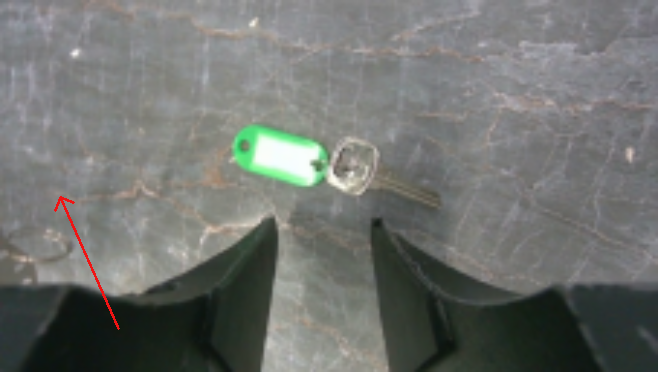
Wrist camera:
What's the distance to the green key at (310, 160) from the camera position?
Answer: 0.154 m, roughly.
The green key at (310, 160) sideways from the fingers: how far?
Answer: Looks like 0.006 m to the left.
